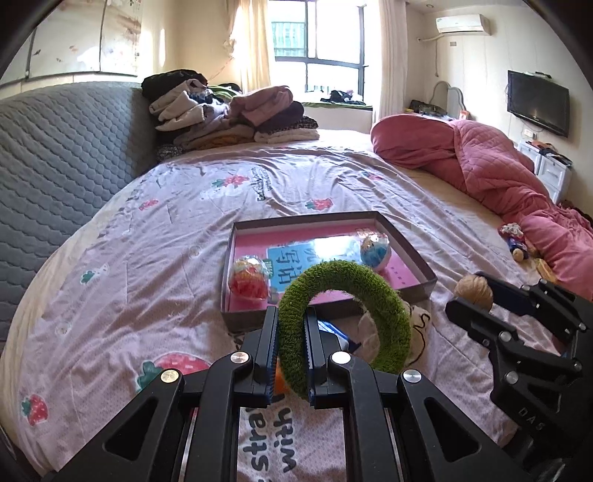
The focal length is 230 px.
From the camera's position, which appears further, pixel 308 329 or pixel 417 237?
pixel 417 237

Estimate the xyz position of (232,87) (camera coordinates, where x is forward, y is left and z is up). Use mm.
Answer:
(2069, 703, 1927)

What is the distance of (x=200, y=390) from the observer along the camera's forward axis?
0.209ft

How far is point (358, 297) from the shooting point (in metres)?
0.121

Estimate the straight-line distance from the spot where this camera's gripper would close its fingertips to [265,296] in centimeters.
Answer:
16.8

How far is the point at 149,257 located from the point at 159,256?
2.5cm

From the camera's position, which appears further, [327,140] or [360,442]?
[327,140]

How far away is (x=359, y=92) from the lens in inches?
113.24

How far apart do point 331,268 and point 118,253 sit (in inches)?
18.77

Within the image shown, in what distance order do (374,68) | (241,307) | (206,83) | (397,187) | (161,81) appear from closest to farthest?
(241,307) → (397,187) → (161,81) → (206,83) → (374,68)

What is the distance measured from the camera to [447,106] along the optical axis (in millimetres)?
2257

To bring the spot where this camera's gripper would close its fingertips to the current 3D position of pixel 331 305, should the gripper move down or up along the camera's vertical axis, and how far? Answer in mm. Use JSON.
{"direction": "down", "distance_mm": 27}

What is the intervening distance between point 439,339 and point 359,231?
0.870ft

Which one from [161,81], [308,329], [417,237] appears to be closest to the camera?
[308,329]

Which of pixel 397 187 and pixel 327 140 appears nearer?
pixel 397 187

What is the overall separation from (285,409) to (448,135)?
1.078m

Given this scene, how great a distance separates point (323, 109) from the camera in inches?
98.10

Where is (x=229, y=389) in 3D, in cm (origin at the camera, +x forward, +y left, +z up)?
(6.2, 2.0, -4.3)

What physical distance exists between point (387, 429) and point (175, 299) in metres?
0.331

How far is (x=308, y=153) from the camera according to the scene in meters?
0.893

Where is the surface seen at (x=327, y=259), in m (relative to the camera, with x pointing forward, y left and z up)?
(0.379, -0.057, -0.009)

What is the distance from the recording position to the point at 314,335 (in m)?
0.094

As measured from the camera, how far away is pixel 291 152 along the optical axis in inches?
35.36

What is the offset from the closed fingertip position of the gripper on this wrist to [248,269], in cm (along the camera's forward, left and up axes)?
(16.0, 5.7, 1.5)

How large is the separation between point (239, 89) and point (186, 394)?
114.81 inches

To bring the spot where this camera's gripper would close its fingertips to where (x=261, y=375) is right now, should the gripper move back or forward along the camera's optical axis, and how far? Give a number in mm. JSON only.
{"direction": "back", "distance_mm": 57}

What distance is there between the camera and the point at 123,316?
0.267m
